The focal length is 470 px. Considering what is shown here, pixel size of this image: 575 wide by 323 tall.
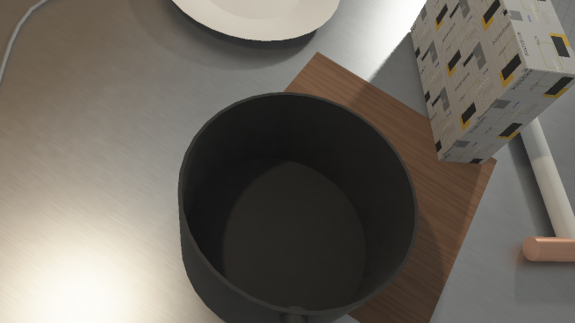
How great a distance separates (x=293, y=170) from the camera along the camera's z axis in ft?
1.700

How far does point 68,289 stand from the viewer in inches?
16.31

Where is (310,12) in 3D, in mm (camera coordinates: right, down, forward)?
(31, -203, 641)

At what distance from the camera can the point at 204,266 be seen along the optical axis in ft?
1.120

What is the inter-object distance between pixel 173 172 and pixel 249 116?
0.378 feet

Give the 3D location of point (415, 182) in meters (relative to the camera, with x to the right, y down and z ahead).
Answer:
(0.150, 0.024, 0.549)

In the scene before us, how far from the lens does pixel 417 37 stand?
65.5cm

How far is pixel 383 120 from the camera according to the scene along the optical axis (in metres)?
0.586

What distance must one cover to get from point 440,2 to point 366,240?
32.5 cm

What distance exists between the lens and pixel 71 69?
1.743ft

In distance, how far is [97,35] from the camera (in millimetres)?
563

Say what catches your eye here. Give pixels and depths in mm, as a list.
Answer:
- hammer [560, 212]: 543 mm
- box [489, 53]: 488 mm
- pot [292, 218]: 488 mm

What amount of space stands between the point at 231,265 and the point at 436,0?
42.6cm

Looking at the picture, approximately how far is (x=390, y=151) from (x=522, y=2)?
217mm

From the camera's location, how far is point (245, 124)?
446 millimetres
